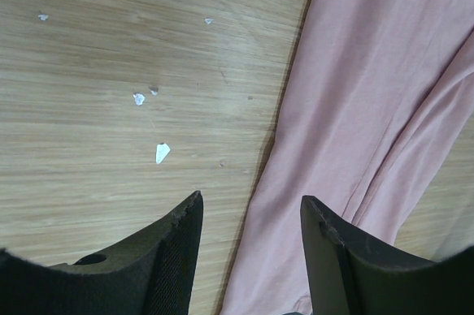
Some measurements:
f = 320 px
By how much, and which way, is the pink cloth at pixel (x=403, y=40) off to the side of the gripper? Roughly is fine.
=> right: 116 millimetres
find the forward offset of the pink cloth from the fingertips along the gripper's pointing direction
Roughly is fine.
=> 146 millimetres
